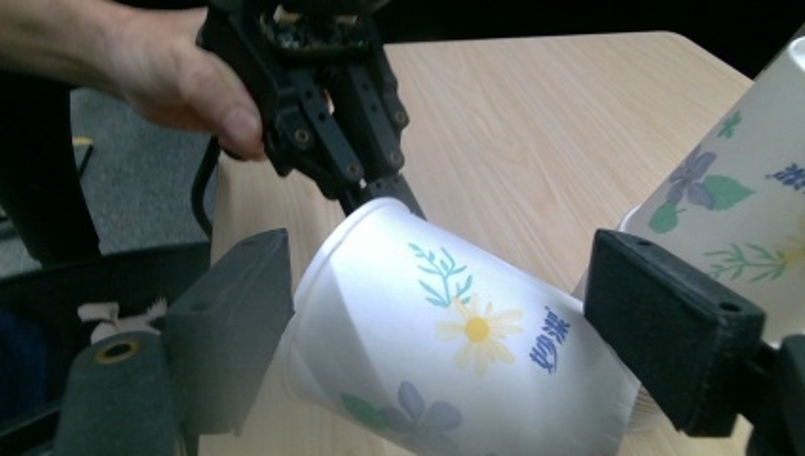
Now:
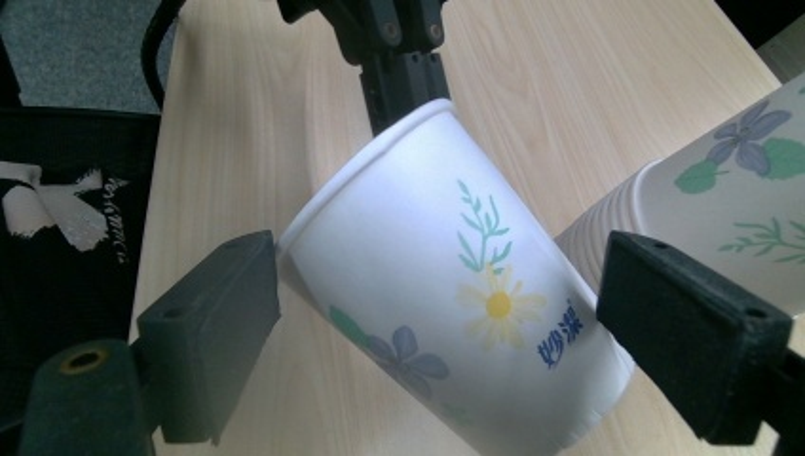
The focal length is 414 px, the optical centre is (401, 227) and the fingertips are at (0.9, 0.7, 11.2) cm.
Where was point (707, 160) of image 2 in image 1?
[667, 202]
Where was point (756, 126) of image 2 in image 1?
[695, 167]
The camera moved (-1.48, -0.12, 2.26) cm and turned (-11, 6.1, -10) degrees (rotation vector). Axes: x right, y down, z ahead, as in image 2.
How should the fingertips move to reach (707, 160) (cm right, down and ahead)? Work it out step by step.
Same point in image 1: (667, 202)
Lens distortion: small
Without the rotation = (667, 202) rotated by (11, -6.1, 10) degrees = (620, 166)
Parallax in x = 620 - 707 = -87 px
Pixels from centre = 620 - 401 = 219 px
Depth = (focal length · move right - pixels from centre · move ahead) / parallax = (414 · (-1.48) - 219 · 2.26) / (-87) = (-612.72 - 494.94) / (-87) = -1107.66 / (-87) = 12.7 cm
Right of the camera = (x - centre x) · depth / focal length = (707 - 401) · 12.7 / 414 = 9.4 cm
Down from the camera = (y - centre y) · depth / focal length = (160 - 227) · 12.7 / 414 = -2.1 cm
From the fingertips = (right, down, depth) - fingertips = (9.4, -2.1, 12.7) - (0.9, 0.7, 11.2) = (8.5, -2.8, 1.5) cm
If I closed now, would that point be between the fingertips? no
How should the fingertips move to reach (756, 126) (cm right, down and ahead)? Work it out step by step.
Same point in image 1: (695, 167)
Lens distortion: small
Without the rotation = (695, 167) rotated by (11, -6.1, 10) degrees = (654, 138)
Parallax in x = 654 - 756 = -102 px
Pixels from centre = 654 - 401 = 253 px
Depth = (focal length · move right - pixels from centre · move ahead) / parallax = (414 · (-1.48) - 253 · 2.26) / (-102) = (-612.72 - 571.78) / (-102) = -1184.5 / (-102) = 11.6 cm
Right of the camera = (x - centre x) · depth / focal length = (756 - 401) · 11.6 / 414 = 9.9 cm
Down from the camera = (y - centre y) · depth / focal length = (126 - 227) · 11.6 / 414 = -2.8 cm
From the fingertips = (right, down, depth) - fingertips = (9.9, -2.8, 11.6) - (0.9, 0.7, 11.2) = (9.0, -3.5, 0.4) cm
If I closed now, would that point be between the fingertips? no
